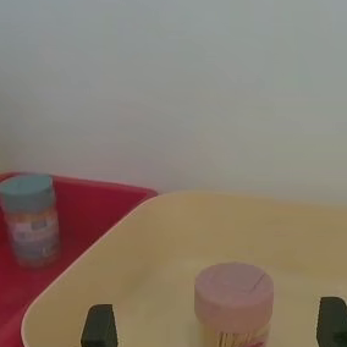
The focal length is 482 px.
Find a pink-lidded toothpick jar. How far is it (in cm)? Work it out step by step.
Position in the image: (231, 330)
Edges: (199, 332), (268, 332)
Size in pixels = 268 - 199 = 69 px
Real size ≈ 4.3 cm
Distance from the camera = focal length * real size / size in pixels = 482 * 4.3 / 69 = 30.0 cm
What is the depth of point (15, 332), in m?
0.27
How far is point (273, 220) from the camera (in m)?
0.43
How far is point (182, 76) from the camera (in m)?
0.42
